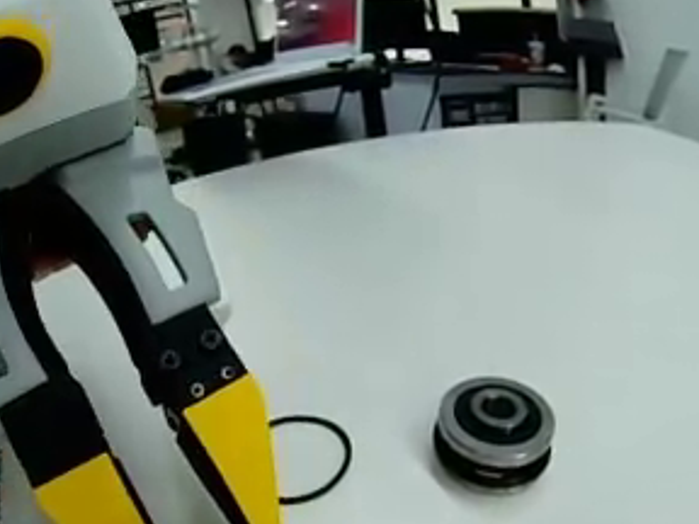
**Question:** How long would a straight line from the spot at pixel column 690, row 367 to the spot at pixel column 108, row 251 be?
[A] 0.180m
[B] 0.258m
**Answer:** B

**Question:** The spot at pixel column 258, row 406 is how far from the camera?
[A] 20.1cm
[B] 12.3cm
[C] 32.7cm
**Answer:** B

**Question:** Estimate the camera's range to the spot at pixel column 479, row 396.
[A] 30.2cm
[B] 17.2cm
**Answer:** B

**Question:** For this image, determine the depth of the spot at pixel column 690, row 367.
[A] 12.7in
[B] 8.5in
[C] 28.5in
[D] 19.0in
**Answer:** B

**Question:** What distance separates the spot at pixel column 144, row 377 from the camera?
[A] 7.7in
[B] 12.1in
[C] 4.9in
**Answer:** C

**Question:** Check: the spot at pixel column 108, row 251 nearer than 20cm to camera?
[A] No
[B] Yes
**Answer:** B

